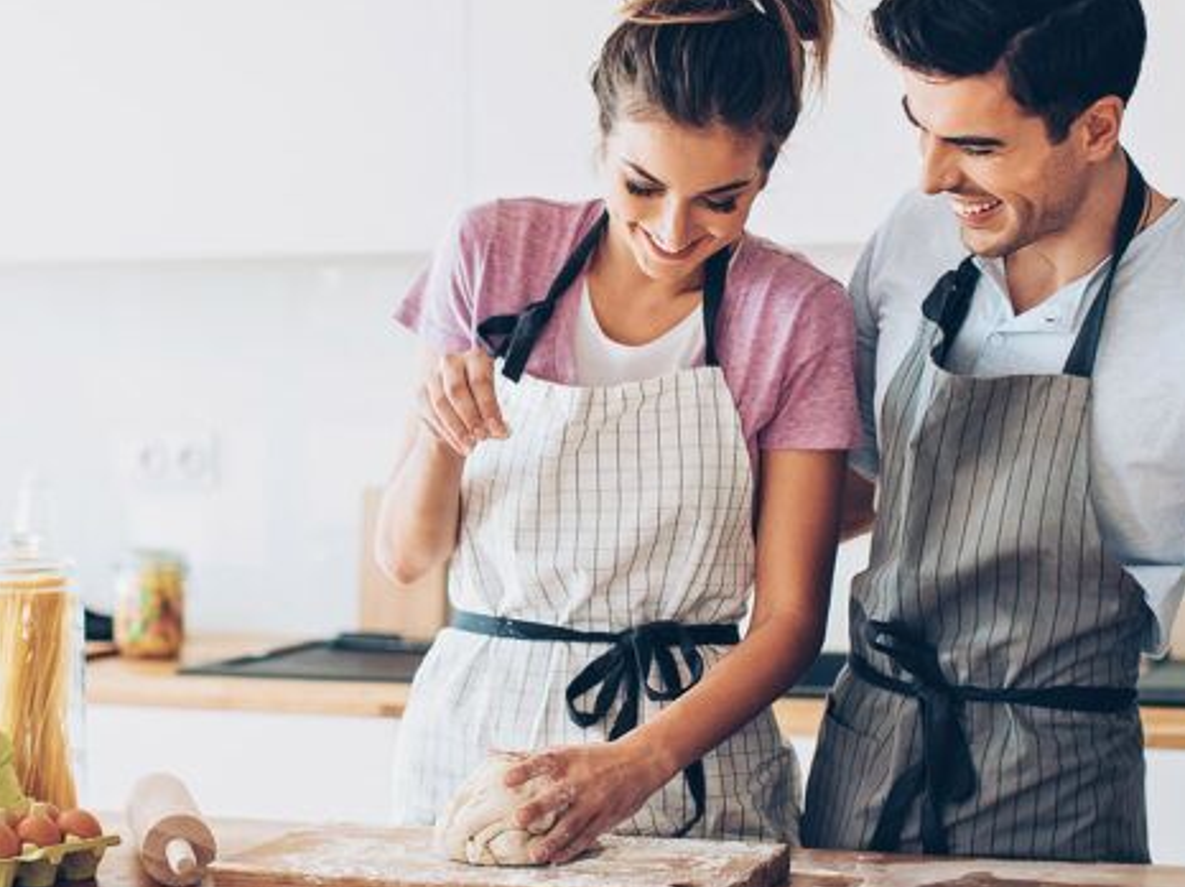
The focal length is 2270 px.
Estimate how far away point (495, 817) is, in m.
1.754
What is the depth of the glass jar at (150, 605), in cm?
355.7
